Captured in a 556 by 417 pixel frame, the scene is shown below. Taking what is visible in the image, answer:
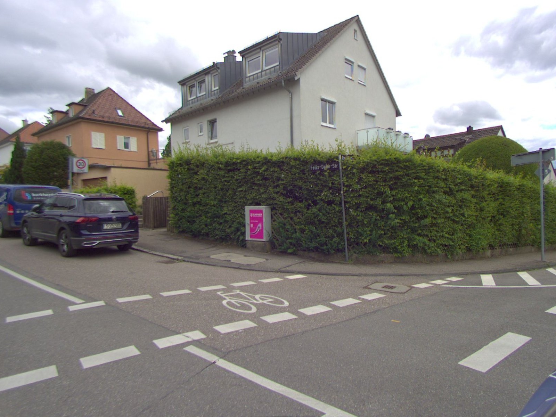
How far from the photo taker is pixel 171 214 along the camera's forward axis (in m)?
12.8

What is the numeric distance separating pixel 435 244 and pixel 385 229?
1.83 metres

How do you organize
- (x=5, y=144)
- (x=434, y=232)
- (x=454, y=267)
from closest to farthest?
1. (x=454, y=267)
2. (x=434, y=232)
3. (x=5, y=144)

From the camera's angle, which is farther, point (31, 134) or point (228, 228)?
point (31, 134)

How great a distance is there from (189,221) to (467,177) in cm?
938

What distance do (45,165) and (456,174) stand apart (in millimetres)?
29484

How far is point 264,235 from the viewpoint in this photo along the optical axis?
10.0 meters

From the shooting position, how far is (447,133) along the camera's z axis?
146 ft

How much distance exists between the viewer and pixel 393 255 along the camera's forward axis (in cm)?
954

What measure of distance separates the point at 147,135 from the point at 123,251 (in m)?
29.2

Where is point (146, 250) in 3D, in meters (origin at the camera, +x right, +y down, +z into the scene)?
(-3.88, 1.19, 10.27)

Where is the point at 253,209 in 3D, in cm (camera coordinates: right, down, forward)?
(-71, 3, 1021)

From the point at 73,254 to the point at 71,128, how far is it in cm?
2886

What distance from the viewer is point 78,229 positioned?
8938 mm

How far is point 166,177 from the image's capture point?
12690 mm

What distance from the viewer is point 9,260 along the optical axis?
28.2 ft

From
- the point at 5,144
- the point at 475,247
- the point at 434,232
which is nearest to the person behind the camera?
the point at 434,232

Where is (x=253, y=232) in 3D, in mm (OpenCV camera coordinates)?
(-711, 695, 10210)

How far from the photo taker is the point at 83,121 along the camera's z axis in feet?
104

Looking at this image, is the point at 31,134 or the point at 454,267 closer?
the point at 454,267

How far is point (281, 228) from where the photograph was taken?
32.3ft

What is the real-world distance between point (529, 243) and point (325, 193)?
10606mm

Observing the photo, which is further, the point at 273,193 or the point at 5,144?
the point at 5,144
